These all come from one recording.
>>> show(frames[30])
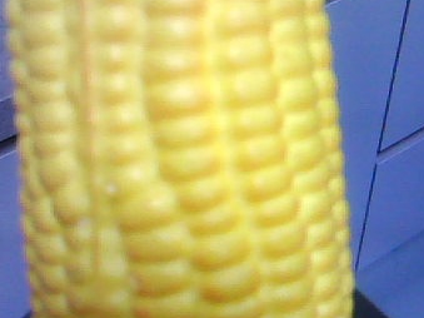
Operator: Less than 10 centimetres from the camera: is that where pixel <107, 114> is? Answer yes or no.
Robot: Yes.
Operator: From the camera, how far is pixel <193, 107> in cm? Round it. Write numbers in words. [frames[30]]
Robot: Eight centimetres.
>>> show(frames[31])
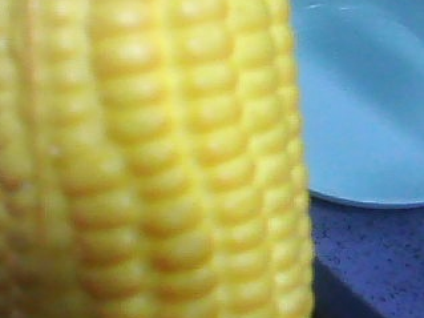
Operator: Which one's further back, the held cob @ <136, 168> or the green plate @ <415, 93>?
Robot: The green plate.
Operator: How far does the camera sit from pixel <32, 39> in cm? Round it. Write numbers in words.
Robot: Eight centimetres.
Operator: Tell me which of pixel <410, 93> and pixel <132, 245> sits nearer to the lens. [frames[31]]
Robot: Pixel <132, 245>.
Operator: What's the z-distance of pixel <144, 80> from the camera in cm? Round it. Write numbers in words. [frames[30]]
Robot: Eight centimetres.
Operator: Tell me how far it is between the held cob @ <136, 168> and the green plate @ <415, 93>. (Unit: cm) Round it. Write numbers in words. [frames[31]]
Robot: Forty-one centimetres.
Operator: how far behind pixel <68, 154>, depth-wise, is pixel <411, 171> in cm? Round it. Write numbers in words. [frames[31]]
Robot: Thirty-three centimetres.
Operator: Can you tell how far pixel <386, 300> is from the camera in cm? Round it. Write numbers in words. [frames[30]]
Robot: One hundred thirty-seven centimetres.
